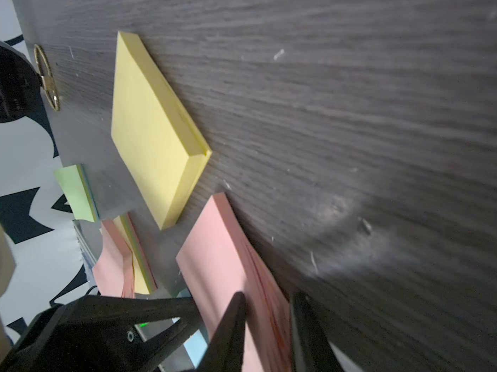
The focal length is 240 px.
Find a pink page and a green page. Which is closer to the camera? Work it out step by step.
Pink page: pixel (222, 266), depth ≈ 10.9 cm
Green page: pixel (69, 175), depth ≈ 33.4 cm
Depths: 10.9 < 33.4
Closer to the camera: pink page
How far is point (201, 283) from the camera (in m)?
0.133
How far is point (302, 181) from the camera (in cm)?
7.8
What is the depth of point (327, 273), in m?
0.081
